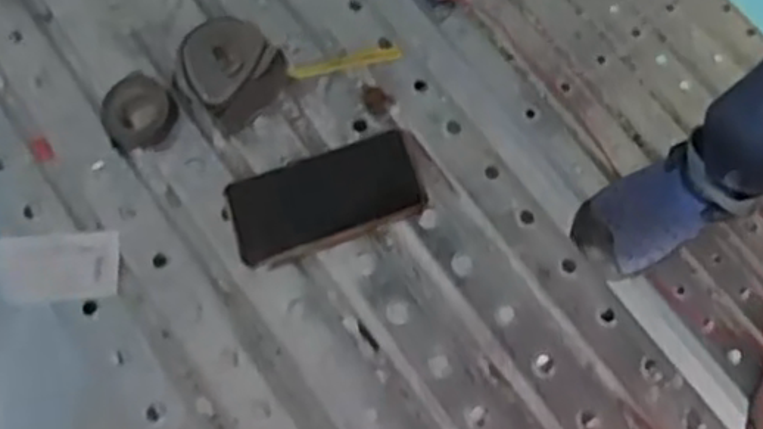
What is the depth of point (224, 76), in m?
0.760
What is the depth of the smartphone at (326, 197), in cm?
75.7
